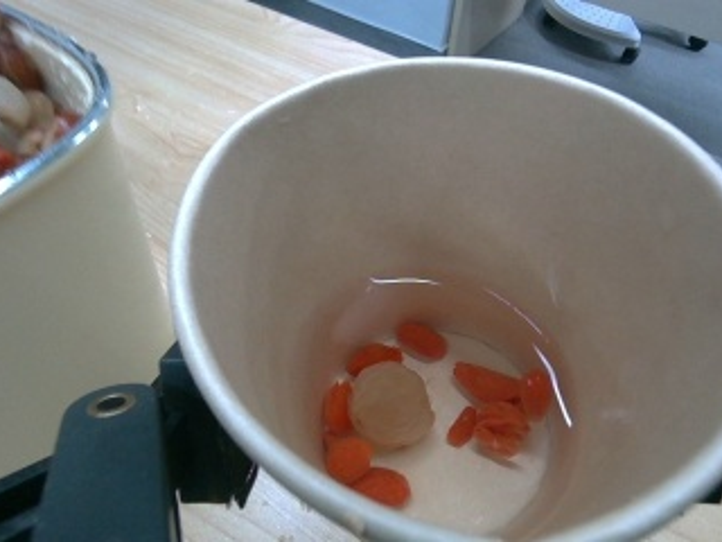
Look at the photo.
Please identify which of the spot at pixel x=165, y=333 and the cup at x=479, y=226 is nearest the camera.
The cup at x=479, y=226
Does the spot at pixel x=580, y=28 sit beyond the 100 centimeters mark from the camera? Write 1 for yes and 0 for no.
1
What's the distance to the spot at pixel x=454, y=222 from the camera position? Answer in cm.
About 13.1 centimeters
